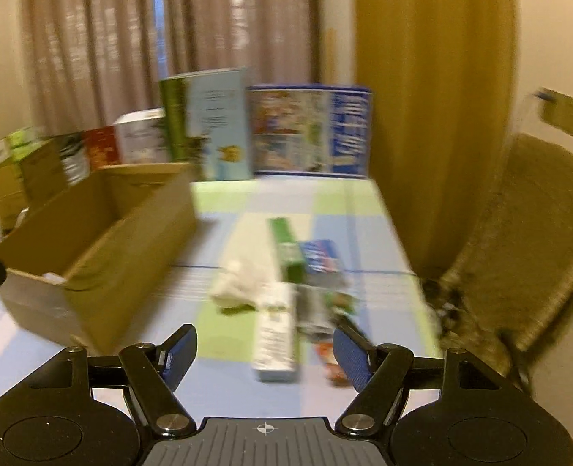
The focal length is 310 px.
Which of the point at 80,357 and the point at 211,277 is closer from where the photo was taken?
the point at 80,357

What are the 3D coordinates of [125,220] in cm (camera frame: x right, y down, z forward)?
(-20.0, -1.8, 36.0)

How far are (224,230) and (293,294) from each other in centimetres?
24.5

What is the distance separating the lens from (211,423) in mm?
54

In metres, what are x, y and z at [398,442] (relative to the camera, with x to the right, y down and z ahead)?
(0.022, 0.039, 0.048)

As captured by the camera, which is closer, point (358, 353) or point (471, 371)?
point (471, 371)

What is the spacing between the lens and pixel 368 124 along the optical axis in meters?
0.697

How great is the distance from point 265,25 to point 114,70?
84.6 cm

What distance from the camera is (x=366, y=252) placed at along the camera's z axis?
0.521 meters

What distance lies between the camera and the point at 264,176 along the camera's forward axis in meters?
0.793

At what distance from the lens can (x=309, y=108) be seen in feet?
2.289

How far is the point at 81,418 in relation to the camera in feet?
0.152

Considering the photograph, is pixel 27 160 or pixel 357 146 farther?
pixel 27 160

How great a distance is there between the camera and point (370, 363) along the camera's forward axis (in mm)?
91

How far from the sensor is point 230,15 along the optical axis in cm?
128.1

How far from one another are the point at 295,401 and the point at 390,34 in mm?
819

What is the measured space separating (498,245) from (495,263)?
0.049 m
